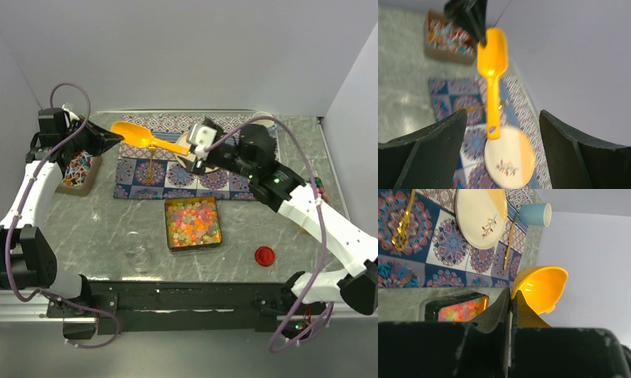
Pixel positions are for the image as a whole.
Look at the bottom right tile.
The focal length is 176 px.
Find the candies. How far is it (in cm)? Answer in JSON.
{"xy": [460, 308], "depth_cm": 45.8}
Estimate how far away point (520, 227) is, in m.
0.678
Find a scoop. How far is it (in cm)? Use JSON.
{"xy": [541, 286], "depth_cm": 17.7}
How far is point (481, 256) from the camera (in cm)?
50.7
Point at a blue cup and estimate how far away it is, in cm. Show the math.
Pixel: (534, 213)
Endpoints: (519, 213), (551, 215)
Span in pixels = √((551 - 519)² + (215 - 213)²) = 32 px
Real span ≈ 12.2 cm
Distance = focal length × real span / span in pixels = 176 × 12.2 / 32 = 67.1 cm
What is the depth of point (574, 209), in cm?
86.0
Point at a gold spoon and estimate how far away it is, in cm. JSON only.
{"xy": [509, 246], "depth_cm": 63.1}
